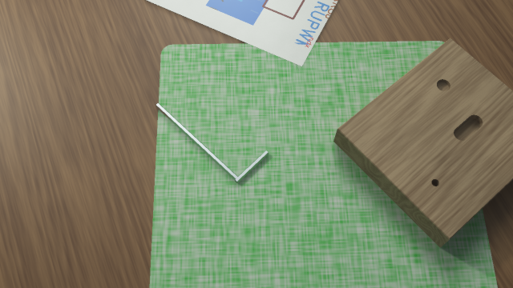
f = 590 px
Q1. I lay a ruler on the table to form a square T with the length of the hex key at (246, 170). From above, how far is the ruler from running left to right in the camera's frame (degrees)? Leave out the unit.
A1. 47

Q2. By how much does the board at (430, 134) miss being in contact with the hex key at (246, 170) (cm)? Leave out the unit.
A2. 4

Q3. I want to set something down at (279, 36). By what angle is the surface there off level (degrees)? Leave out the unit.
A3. 0

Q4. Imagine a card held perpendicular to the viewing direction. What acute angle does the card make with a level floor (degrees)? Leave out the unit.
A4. 25

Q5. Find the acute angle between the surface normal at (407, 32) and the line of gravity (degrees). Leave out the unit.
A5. 0

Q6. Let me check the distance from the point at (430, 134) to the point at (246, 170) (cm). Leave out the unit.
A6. 12

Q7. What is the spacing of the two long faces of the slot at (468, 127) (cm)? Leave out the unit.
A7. 1

